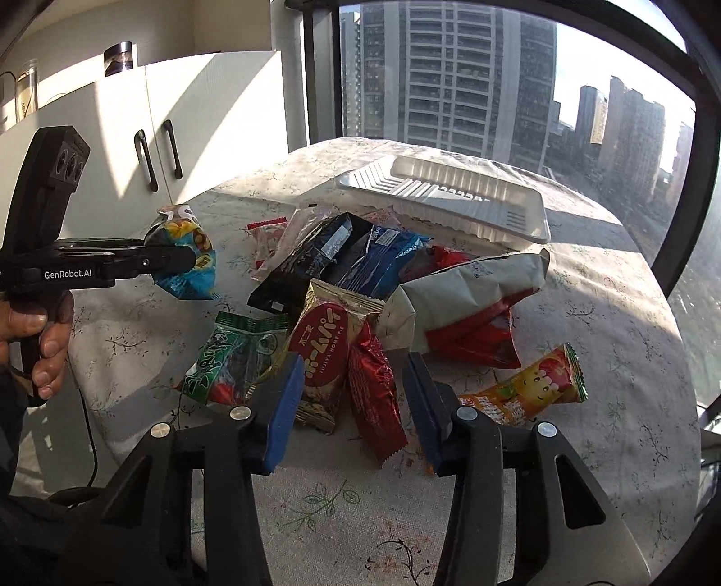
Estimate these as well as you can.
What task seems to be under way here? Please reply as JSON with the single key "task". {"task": "picking up snack packets from a table with hand-held grippers"}
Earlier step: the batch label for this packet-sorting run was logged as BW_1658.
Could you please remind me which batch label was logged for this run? The batch label logged was BW_1658.
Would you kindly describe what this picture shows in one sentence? Assorted snack packets and a white plastic tray sit on a cloth-covered table by a window, with black gripper jaws in the foreground and a hand-held gripper holding a packet on the left.
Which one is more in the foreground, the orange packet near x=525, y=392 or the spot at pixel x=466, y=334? The orange packet near x=525, y=392.
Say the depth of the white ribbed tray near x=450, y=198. 39.8 cm.
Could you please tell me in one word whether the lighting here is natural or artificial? Natural
